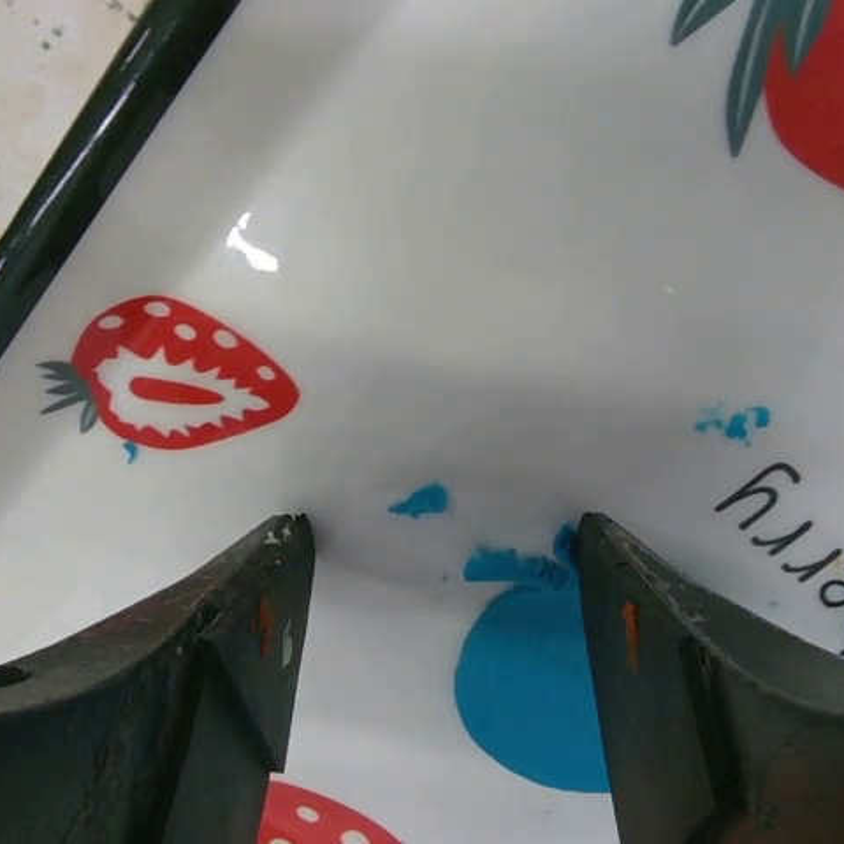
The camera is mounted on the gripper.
remaining fingertip advance to the white strawberry tray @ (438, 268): 2.3 centimeters
required lateral move for the smooth round blue dumpling wrapper: right
